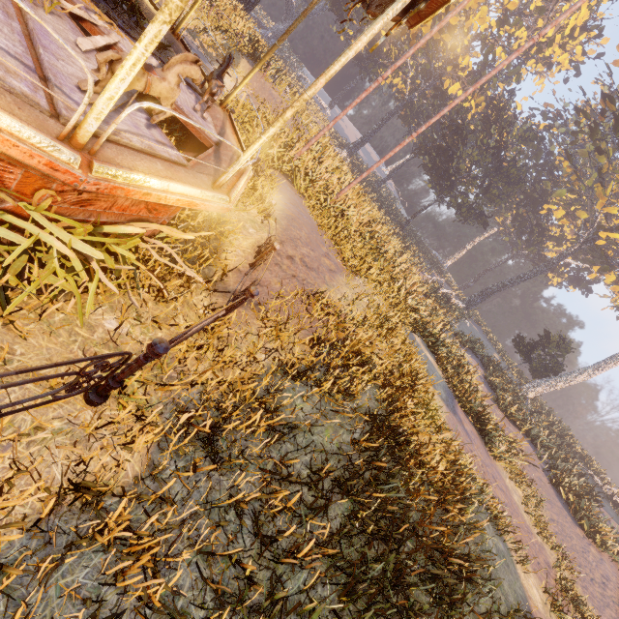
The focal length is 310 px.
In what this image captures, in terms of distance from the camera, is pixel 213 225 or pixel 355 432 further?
pixel 213 225

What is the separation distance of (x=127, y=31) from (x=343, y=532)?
26.3 ft

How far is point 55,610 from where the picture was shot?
2.24 m

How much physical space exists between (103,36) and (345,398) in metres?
6.41

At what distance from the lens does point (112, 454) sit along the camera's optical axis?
3.10 metres

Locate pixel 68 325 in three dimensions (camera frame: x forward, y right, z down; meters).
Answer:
(3.46, -2.70, 0.18)

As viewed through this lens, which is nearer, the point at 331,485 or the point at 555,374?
the point at 331,485

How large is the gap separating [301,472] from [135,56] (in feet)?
15.2

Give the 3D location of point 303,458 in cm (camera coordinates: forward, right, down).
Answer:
(437, -9, 211)

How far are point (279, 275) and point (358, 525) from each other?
478 centimetres

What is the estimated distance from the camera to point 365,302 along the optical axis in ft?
29.3

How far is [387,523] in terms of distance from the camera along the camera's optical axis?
4.21 m

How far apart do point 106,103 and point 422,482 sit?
659cm

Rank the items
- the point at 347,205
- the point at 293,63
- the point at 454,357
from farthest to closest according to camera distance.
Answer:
the point at 293,63, the point at 454,357, the point at 347,205

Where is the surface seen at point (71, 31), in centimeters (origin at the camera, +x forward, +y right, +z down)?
(360, -278, -324)

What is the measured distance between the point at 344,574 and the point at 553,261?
4214 centimetres

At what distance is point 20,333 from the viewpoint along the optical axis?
3.05 metres

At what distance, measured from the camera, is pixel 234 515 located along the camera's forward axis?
11.3 feet

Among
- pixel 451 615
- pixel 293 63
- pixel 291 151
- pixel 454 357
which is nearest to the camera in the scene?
pixel 451 615

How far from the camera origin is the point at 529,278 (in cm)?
3572

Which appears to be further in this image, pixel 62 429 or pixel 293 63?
pixel 293 63

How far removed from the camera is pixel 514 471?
41.4 feet

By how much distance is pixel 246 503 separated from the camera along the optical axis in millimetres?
3494
